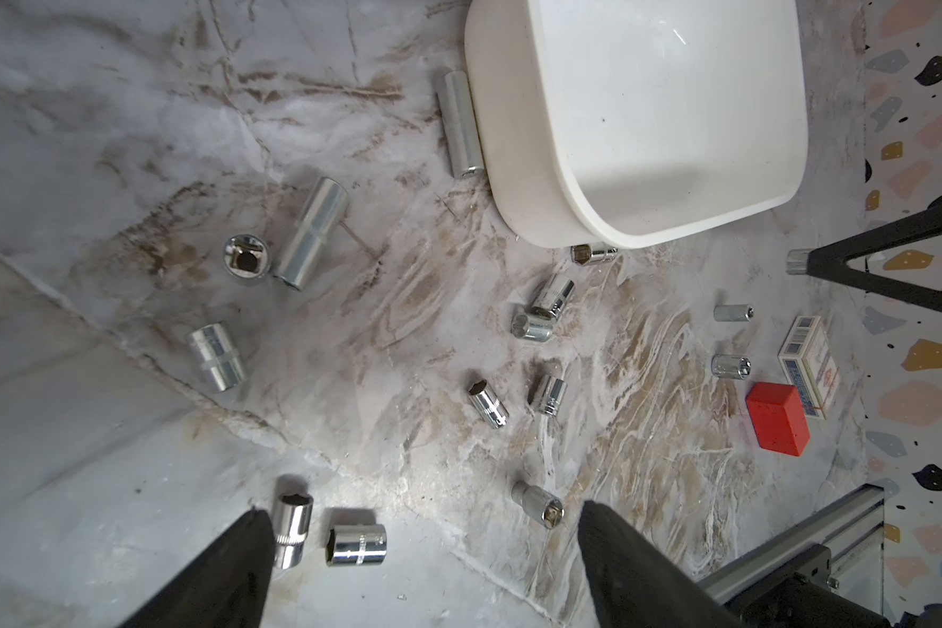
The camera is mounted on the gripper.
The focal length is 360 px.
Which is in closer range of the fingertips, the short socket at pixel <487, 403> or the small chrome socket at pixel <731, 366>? Pretty sure it's the short socket.
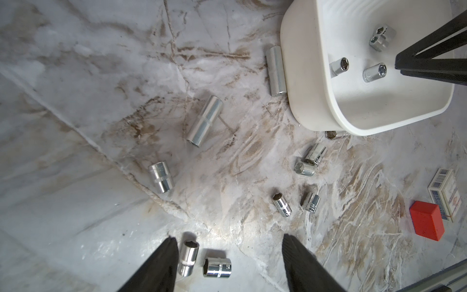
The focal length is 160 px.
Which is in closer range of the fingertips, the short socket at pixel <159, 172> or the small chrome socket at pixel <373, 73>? Pretty sure it's the short socket.
